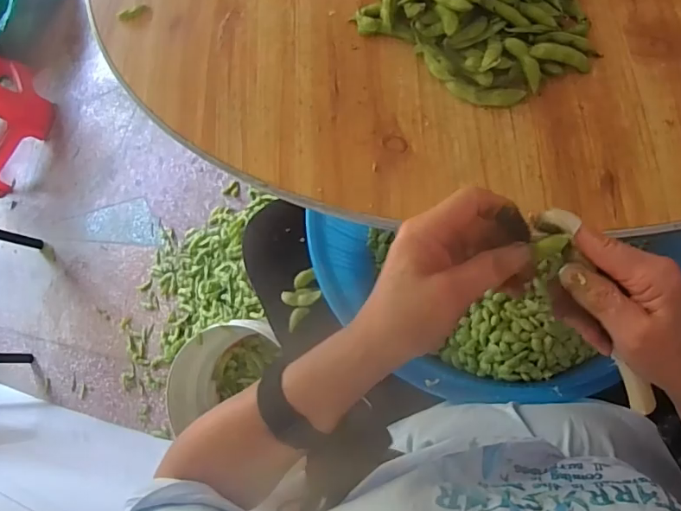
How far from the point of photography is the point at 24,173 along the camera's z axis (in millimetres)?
1539

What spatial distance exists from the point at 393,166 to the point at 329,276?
17.7cm

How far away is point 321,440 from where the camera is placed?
679 millimetres

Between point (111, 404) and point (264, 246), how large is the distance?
39.18 inches

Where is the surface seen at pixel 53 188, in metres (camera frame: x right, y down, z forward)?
(-0.929, -0.201, 1.513)

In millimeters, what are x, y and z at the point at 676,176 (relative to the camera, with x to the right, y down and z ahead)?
(244, -58, 331)

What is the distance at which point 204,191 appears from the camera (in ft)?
4.376

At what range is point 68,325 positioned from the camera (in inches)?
55.39

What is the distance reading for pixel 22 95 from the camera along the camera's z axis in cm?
145.5

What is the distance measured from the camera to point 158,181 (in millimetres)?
1363

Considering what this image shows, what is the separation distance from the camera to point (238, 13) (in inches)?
18.19

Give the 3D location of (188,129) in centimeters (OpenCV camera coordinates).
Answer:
(-13.9, -11.0, 45.5)

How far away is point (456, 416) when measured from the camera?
42.9 cm

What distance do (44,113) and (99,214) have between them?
0.474 metres

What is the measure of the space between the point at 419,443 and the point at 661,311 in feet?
0.794

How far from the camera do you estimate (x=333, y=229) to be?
0.554m

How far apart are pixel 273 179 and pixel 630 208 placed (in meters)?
0.276
